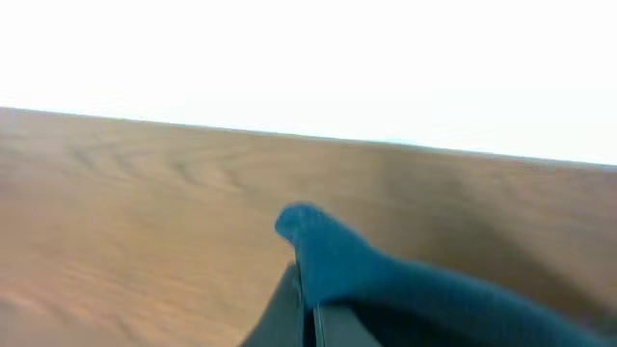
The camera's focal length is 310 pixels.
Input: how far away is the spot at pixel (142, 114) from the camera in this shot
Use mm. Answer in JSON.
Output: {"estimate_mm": 583}
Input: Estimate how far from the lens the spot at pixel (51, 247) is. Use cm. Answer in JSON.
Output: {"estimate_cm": 43.4}
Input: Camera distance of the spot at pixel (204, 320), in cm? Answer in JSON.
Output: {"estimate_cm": 36.1}
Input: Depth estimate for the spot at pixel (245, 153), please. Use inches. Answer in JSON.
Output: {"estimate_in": 20.6}
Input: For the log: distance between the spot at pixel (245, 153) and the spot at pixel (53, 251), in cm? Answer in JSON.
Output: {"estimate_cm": 30.1}
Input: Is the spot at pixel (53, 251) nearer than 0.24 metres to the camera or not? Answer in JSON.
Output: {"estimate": false}
